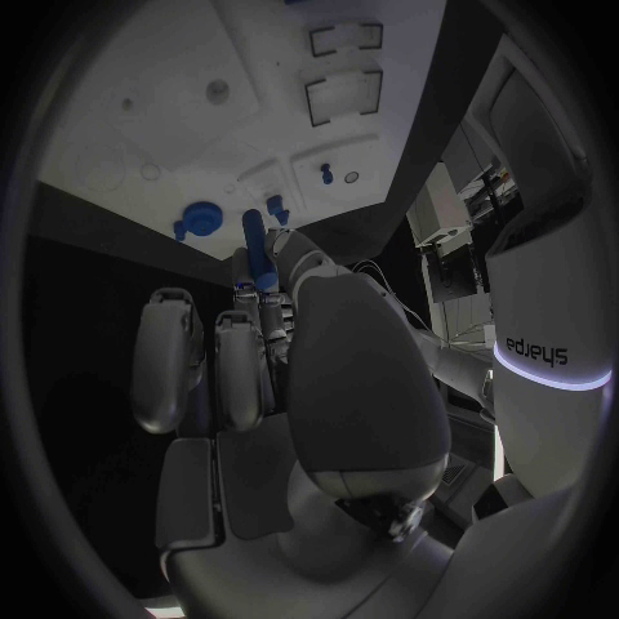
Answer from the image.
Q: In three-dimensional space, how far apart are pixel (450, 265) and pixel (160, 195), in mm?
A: 1994 mm
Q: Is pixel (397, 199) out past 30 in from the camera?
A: No
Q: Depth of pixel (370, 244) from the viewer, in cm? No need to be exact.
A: 55 cm
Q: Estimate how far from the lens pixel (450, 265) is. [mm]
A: 1325 mm
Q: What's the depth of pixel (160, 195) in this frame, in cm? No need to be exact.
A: 15 cm
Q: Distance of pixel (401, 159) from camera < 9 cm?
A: No
